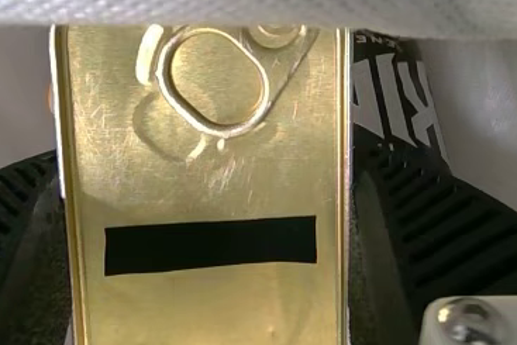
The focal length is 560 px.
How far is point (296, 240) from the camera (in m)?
0.106
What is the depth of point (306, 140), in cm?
10.5
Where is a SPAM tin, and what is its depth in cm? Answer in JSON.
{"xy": [212, 333], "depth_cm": 10.5}
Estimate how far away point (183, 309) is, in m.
0.105
